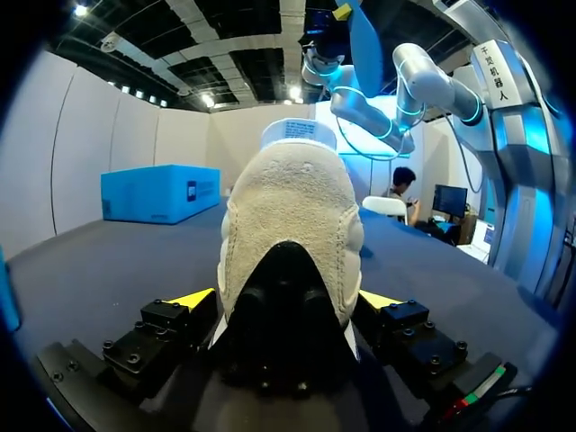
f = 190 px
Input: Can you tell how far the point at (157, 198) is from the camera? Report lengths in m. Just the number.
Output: 0.37
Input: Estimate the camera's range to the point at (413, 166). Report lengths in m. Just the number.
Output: 2.05
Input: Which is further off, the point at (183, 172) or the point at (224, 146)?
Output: point at (224, 146)
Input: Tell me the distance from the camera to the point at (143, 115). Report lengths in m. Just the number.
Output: 1.55
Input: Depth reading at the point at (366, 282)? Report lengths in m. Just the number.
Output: 0.20
